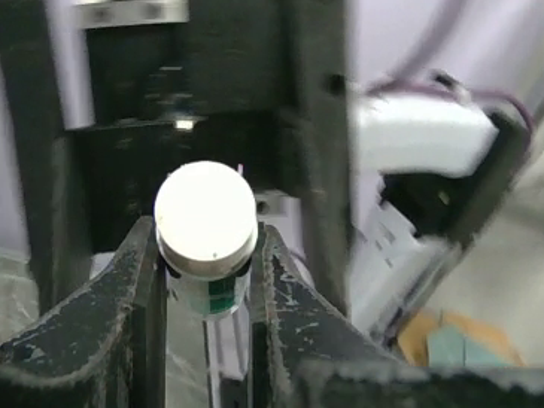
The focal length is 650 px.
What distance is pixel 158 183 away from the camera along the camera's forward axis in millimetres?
242

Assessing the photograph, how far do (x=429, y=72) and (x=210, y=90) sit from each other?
710mm

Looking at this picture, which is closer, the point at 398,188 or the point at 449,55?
the point at 398,188

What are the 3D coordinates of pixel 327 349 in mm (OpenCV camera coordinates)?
(7, 17, 80)

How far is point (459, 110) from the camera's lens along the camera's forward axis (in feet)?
1.557

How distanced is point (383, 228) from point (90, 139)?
0.402 meters

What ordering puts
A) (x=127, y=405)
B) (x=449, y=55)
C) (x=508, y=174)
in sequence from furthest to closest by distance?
(x=449, y=55)
(x=508, y=174)
(x=127, y=405)

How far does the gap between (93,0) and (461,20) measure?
28.40 inches

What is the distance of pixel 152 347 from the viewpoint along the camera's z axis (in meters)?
0.088

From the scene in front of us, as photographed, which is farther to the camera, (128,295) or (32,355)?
(128,295)

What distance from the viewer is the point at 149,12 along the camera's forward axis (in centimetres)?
22.8

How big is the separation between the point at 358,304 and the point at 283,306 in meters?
0.527

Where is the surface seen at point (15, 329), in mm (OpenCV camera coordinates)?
(-294, 144, 735)

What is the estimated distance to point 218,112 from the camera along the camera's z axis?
238mm

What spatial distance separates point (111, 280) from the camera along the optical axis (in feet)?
0.337

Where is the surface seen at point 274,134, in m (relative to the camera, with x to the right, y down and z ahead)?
(0.001, -0.027, 0.250)

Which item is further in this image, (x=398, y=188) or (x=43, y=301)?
(x=398, y=188)

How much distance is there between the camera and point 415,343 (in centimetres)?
105.5

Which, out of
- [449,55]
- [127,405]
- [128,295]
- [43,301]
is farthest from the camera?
[449,55]

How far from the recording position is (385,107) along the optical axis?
422 mm

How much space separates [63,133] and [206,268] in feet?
0.373

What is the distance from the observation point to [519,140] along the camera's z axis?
508 millimetres

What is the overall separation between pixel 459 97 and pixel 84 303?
1.514ft
